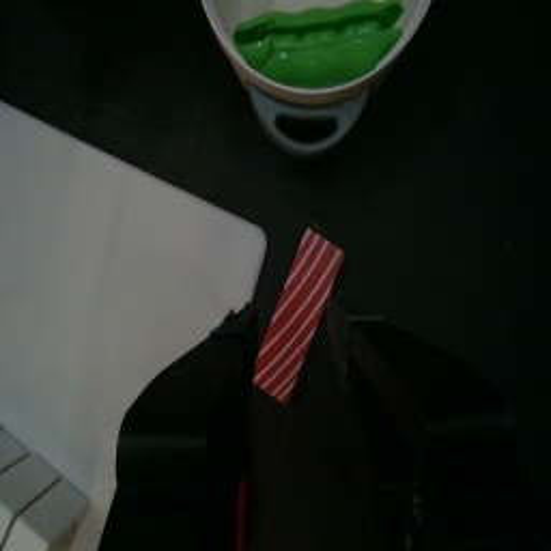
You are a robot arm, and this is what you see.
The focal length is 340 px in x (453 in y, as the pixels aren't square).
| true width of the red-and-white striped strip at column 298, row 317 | 0.025 metres |
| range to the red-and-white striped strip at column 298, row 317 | 0.200 metres |
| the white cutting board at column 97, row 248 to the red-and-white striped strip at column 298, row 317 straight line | 0.133 metres |
